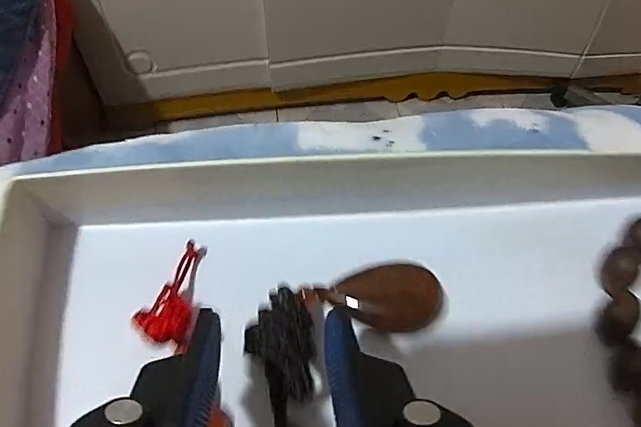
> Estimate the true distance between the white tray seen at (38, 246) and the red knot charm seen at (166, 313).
0.055 m
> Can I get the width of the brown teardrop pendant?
0.021 m
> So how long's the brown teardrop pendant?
0.046 m
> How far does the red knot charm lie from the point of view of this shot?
0.142 m
